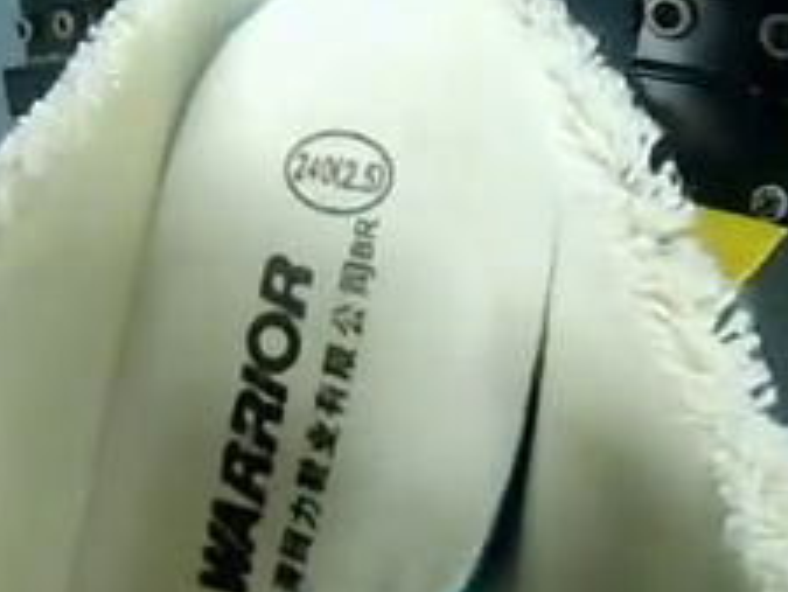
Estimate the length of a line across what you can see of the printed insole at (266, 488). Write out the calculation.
Real size ≈ 5.1 cm
Endpoints: (103, 448), (484, 542)
Size in pixels = √((484 - 103)² + (542 - 448)²) = 392 px
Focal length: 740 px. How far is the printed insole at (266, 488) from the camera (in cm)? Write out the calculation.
Depth = focal length · real size / size in pixels = 740 · 5.1 / 392 = 9.6 cm
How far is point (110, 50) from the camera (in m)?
0.086
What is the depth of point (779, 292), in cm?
9.7
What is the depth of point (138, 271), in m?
0.096
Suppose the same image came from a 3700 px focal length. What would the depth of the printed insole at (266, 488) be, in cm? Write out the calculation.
Depth = focal length · real size / size in pixels = 3700 · 5.1 / 392 = 48.1 cm
